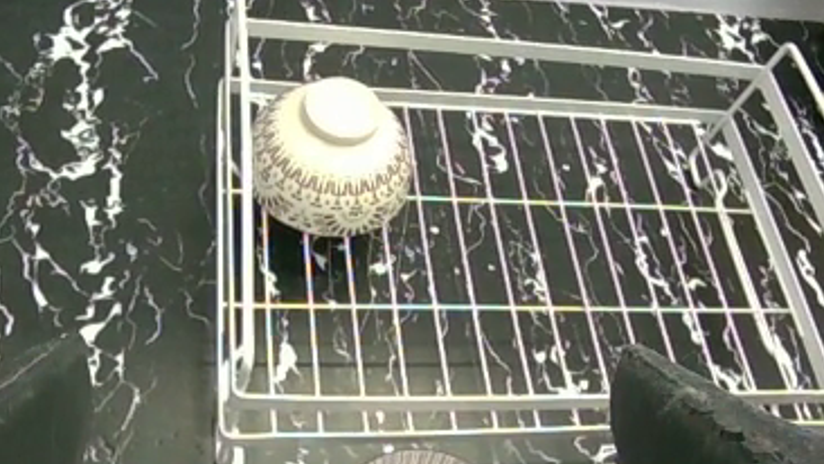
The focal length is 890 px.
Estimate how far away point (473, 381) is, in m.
0.578
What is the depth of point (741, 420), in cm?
10.4
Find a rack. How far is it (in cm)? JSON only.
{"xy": [566, 233], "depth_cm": 66.4}
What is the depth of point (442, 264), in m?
0.624
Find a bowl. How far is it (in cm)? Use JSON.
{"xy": [332, 149], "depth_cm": 54.1}
